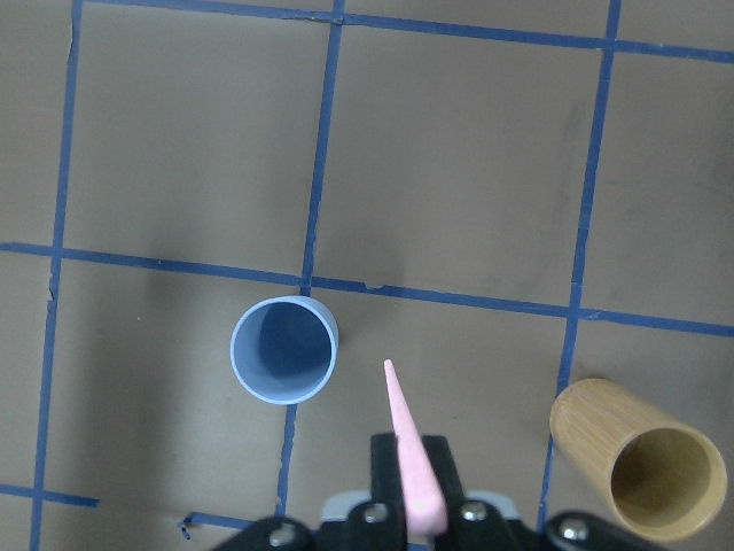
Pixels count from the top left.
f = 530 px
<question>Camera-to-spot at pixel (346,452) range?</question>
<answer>0.502m.</answer>
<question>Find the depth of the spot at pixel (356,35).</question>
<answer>0.481m.</answer>
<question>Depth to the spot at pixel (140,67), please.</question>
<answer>0.493m.</answer>
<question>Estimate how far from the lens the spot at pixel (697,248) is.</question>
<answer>0.475m.</answer>
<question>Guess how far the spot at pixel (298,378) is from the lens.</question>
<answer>0.452m.</answer>
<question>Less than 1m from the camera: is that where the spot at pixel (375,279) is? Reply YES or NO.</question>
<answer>YES.</answer>
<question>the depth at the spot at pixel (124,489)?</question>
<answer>0.515m.</answer>
